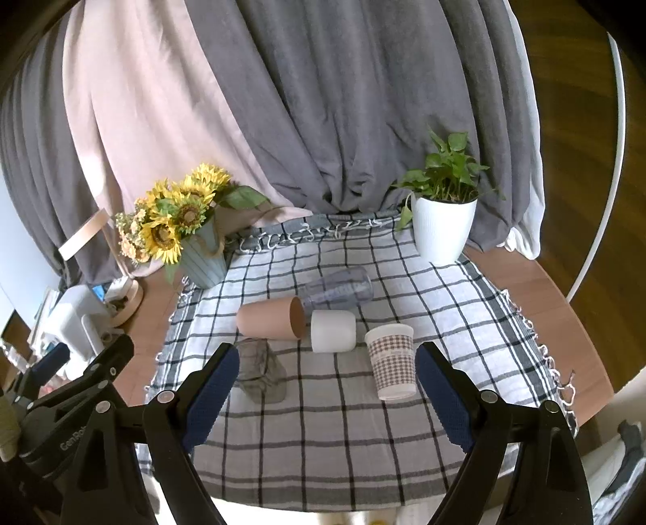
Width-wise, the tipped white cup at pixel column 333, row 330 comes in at 6.7 centimeters.
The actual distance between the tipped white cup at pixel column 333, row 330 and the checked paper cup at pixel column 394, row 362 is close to 10.0 centimeters.
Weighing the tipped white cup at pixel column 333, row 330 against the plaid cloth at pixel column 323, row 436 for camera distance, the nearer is the plaid cloth.
